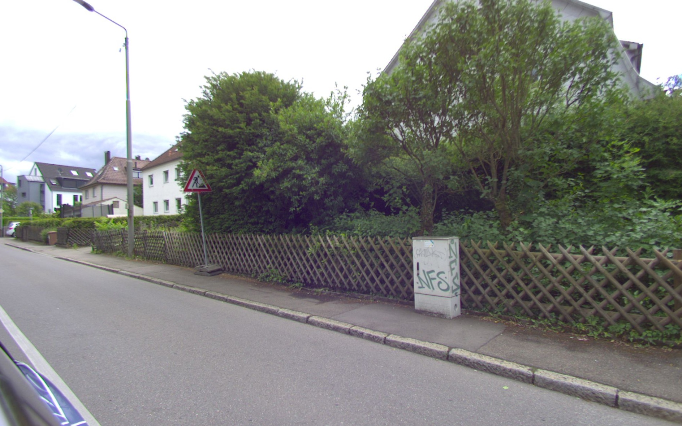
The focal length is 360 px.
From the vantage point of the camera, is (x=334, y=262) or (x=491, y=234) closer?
(x=491, y=234)

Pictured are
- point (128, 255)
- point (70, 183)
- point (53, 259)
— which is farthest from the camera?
point (70, 183)

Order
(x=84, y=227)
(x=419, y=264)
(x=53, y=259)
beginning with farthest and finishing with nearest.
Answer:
(x=84, y=227) > (x=53, y=259) > (x=419, y=264)

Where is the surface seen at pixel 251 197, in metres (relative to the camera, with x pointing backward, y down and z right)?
(-8.78, -0.36, -2.19)

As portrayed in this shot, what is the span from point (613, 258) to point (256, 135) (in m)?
7.67

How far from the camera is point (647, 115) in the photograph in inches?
273

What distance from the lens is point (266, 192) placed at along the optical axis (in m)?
8.86

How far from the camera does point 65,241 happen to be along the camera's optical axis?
21162mm

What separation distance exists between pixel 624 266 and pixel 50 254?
2305 centimetres

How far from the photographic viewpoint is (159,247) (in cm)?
1211

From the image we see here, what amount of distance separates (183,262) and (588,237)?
1035 centimetres

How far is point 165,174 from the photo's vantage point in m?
35.6

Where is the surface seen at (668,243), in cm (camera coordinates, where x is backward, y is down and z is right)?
(-456, 37, 407)

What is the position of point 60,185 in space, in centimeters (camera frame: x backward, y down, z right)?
(-7368, -568, -5806)

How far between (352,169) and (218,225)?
13.2ft

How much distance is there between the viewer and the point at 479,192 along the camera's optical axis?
886 centimetres

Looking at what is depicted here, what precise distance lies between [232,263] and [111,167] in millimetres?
53166

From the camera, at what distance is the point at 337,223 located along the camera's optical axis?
7511 millimetres

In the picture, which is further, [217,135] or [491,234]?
[217,135]

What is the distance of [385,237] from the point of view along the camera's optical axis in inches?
263

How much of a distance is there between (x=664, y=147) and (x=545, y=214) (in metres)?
3.26

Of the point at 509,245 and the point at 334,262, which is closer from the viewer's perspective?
the point at 509,245

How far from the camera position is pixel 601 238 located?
506 cm
